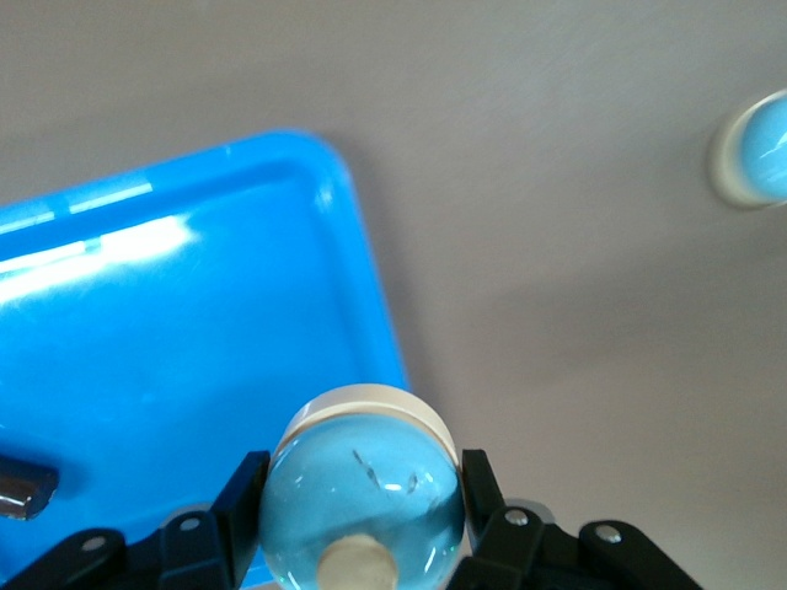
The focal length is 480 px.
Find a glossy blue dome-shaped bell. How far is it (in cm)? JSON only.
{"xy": [362, 510], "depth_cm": 11.6}
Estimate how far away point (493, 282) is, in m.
0.30
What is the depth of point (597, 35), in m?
0.27
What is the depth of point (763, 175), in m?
0.27
